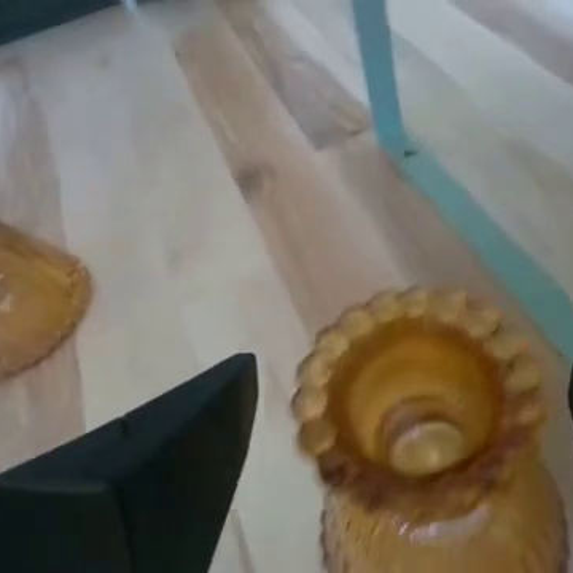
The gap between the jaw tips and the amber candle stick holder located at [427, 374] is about 0.022 m.
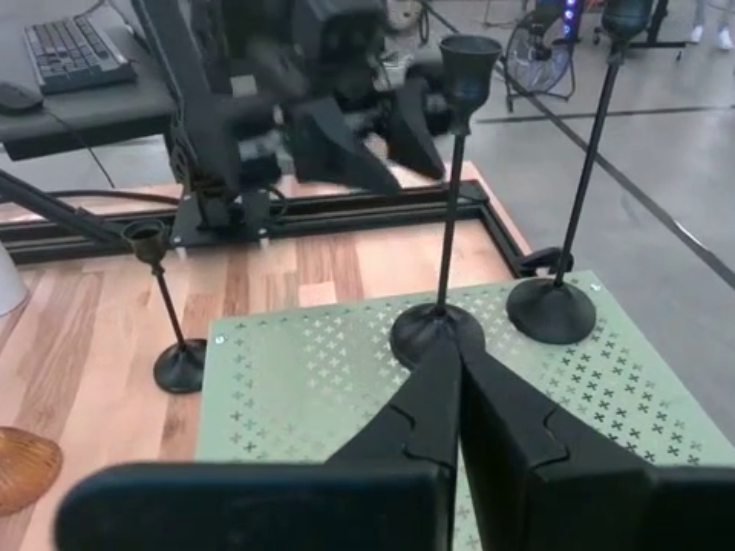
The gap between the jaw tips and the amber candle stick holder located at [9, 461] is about 0.445 m.
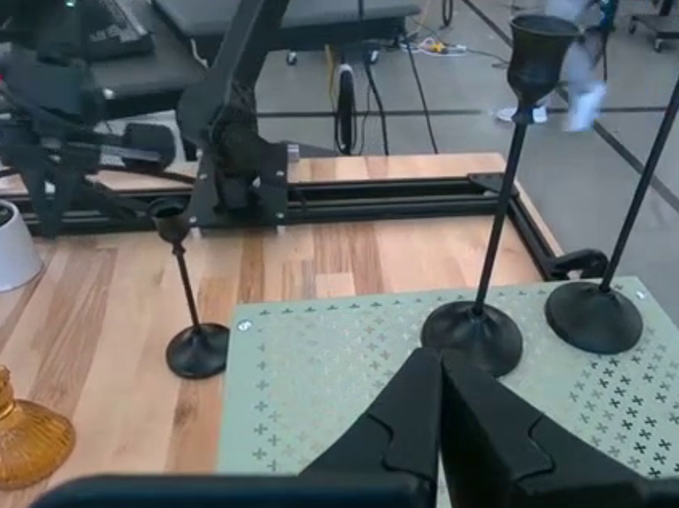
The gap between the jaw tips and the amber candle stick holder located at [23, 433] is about 0.424 m.
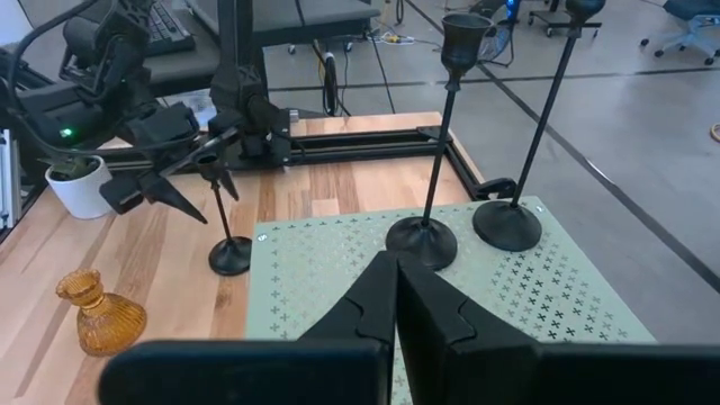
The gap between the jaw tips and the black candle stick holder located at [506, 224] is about 0.283 m.
